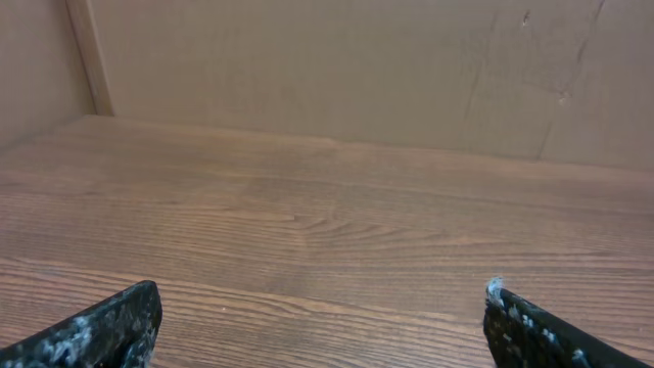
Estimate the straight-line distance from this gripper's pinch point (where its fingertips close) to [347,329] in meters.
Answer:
0.20

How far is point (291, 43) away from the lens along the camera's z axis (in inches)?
21.73

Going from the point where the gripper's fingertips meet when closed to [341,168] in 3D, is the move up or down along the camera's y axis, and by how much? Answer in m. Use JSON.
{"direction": "up", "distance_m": 0.059}

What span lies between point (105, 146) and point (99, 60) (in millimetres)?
185

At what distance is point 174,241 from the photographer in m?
0.35

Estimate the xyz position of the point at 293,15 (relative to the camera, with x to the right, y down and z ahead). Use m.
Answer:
(-0.055, -0.271, 0.532)

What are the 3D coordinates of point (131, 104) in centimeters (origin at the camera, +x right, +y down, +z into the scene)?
(-38.3, -15.5, 64.1)

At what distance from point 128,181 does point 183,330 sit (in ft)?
0.90

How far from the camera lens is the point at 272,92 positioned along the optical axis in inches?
23.50

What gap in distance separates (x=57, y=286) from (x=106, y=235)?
72 millimetres

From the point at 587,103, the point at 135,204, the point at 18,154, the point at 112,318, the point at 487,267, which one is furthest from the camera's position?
the point at 587,103

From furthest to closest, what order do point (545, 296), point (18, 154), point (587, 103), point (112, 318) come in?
point (587, 103) > point (18, 154) > point (545, 296) > point (112, 318)

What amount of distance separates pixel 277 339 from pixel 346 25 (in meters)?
0.47

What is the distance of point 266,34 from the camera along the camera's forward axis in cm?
55.0

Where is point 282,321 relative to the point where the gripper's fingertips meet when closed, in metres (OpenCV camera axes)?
(-0.038, 0.082, 0.184)

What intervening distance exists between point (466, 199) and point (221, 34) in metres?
0.47

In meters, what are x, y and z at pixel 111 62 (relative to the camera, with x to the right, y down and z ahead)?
(-0.398, -0.223, 0.605)

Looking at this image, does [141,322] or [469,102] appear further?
[469,102]

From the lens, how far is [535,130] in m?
0.58

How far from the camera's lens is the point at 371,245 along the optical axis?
369mm

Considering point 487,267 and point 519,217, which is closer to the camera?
point 487,267

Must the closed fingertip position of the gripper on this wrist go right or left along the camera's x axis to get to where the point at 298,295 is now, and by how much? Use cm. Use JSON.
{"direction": "left", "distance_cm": 2.6}

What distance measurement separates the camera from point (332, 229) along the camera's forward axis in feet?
1.28

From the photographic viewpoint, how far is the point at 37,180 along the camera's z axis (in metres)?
0.44

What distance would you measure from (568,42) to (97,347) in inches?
25.86

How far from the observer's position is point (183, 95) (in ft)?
2.03

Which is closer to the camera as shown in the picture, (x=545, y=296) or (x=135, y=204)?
(x=545, y=296)
